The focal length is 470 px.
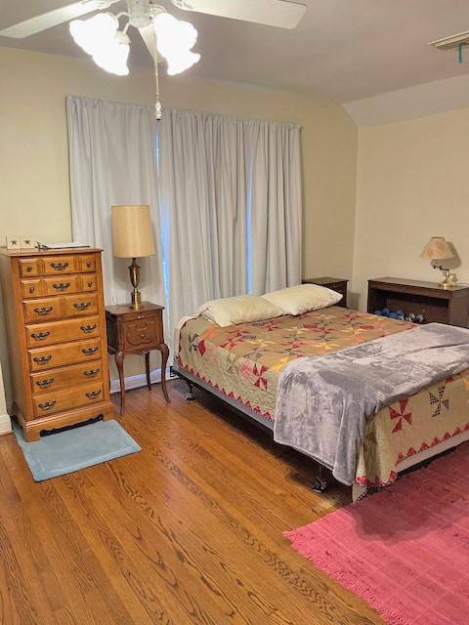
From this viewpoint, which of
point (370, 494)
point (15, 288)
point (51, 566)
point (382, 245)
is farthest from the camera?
point (382, 245)

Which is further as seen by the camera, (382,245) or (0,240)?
(382,245)

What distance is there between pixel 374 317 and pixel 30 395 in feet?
8.37

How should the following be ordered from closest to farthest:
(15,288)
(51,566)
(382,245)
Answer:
(51,566) < (15,288) < (382,245)

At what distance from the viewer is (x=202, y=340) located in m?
3.35

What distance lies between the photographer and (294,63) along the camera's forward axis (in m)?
3.41

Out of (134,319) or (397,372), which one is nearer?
(397,372)

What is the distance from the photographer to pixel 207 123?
153 inches

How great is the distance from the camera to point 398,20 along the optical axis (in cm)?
267

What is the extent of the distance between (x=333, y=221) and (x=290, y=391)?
3.02m

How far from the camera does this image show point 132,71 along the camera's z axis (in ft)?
11.5

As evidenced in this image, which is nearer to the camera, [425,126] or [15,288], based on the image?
[15,288]

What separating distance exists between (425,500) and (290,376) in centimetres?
89

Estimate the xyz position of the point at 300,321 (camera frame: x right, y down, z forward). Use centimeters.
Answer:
(52, 7, 365)

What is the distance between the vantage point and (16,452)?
282 centimetres

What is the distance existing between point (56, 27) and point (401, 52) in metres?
2.24

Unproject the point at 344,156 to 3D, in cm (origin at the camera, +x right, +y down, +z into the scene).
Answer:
(117, -165, 495)

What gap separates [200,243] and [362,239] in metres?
2.11

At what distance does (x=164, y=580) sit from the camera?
1.83 meters

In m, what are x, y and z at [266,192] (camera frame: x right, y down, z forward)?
(0.29, -1.11, 4.31)

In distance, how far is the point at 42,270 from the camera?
2.83m

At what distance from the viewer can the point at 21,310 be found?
2793 millimetres

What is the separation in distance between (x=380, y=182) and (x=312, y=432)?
3.46 metres
